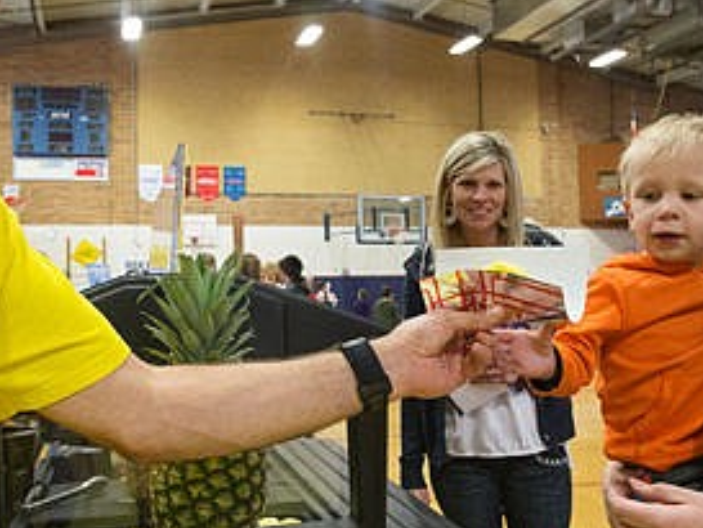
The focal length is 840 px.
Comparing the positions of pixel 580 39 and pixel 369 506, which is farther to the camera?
pixel 580 39

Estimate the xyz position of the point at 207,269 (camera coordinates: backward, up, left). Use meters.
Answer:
(-1.30, -0.01, 0.22)

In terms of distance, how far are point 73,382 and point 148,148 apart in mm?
12885

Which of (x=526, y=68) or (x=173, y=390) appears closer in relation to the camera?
(x=173, y=390)

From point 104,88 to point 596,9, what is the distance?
24.9ft

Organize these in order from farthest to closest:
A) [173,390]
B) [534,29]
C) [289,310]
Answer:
[534,29] → [289,310] → [173,390]

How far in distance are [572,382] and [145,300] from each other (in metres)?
0.81

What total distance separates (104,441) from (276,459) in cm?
57

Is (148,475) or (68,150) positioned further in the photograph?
(68,150)

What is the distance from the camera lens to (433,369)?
1.44m

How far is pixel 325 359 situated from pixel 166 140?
42.4ft

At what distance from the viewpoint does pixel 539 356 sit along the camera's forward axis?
5.19 feet

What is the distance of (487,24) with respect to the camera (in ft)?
48.6

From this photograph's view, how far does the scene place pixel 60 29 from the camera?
43.4ft

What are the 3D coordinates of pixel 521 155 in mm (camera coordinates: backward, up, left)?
(-15231, 1934, -3020)

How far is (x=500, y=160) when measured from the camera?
257 cm

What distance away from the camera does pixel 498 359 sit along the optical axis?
156 centimetres

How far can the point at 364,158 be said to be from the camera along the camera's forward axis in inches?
579

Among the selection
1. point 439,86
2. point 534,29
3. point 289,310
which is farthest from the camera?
point 439,86

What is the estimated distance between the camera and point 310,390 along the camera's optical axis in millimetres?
1260

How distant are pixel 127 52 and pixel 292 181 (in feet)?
11.1

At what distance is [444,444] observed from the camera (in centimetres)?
245

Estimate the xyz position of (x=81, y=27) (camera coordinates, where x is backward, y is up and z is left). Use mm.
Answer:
(-13245, 3755, 4304)
